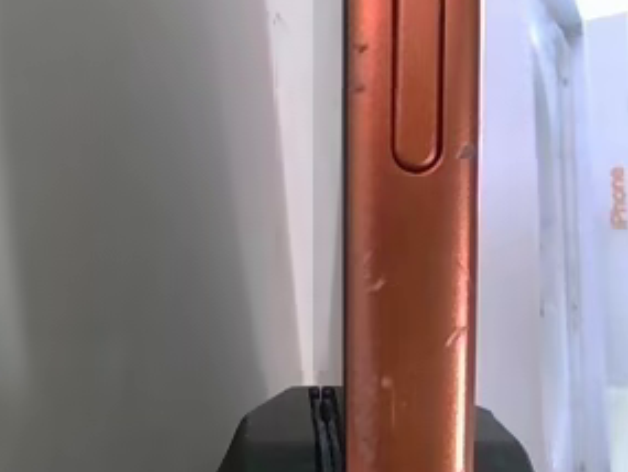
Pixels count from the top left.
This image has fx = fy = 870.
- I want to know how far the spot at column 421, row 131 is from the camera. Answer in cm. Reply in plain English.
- The camera sees the spot at column 421, row 131 at a depth of 6.2 cm.
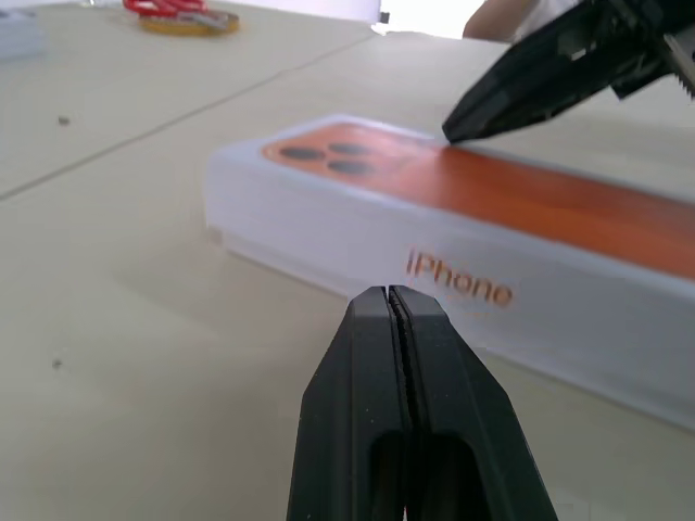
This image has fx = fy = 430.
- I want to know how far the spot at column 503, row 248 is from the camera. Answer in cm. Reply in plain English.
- The camera sees the spot at column 503, row 248 at a depth of 11.3 cm.
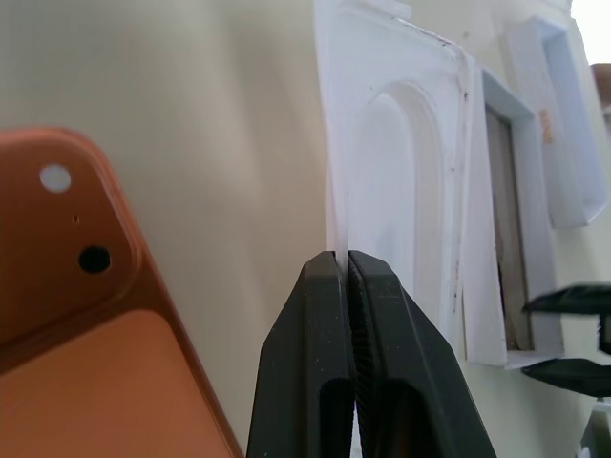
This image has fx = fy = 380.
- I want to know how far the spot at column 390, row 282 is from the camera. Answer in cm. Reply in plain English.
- The camera sees the spot at column 390, row 282 at a depth of 7.6 cm.
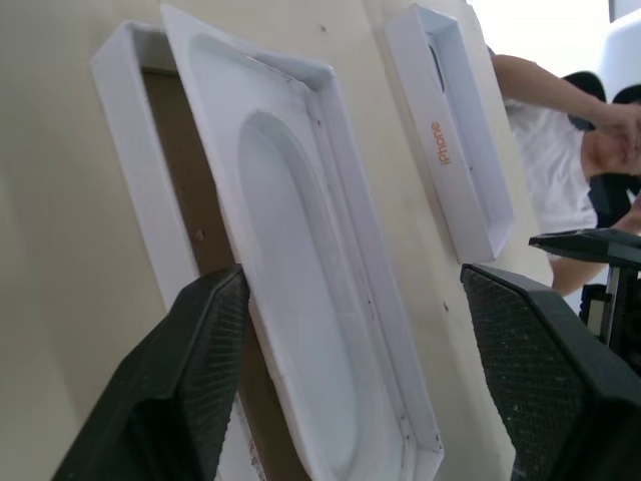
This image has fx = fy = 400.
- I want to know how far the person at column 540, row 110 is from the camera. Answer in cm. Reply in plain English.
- The camera sees the person at column 540, row 110 at a depth of 89.3 cm.
